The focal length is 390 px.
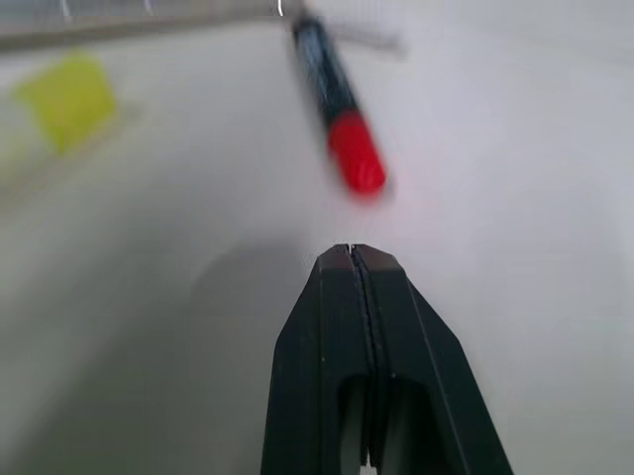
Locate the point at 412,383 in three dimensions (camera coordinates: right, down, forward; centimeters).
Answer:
(1.5, 2.1, 5.6)

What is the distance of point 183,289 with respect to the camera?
10.4 cm

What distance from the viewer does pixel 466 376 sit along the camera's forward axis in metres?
0.058

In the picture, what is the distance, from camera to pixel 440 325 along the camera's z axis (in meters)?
0.065

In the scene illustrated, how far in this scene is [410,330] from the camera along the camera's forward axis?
6.4 cm

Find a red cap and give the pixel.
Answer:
[354,163]

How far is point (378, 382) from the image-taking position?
5.9 centimetres

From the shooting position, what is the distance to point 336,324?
0.064 m

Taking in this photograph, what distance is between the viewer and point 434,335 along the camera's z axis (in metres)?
0.063

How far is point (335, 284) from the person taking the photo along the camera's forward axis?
0.072 meters
